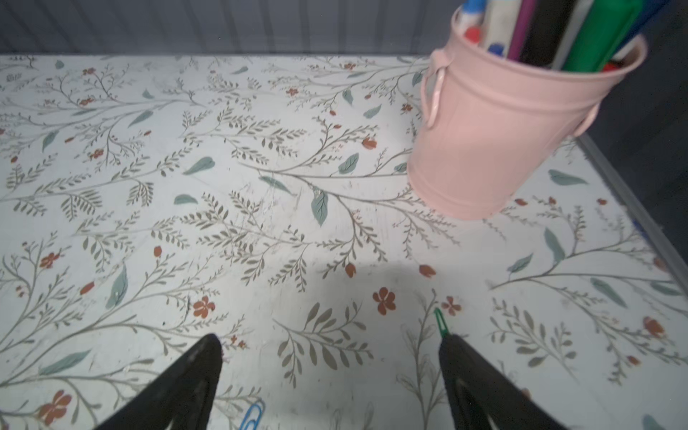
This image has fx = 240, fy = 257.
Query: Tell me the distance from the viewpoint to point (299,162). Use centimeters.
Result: 23.8
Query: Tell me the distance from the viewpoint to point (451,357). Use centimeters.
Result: 8.8
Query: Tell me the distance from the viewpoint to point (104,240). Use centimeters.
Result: 19.6
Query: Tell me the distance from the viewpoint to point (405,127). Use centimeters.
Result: 26.5
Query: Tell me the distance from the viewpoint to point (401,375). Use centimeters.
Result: 14.7
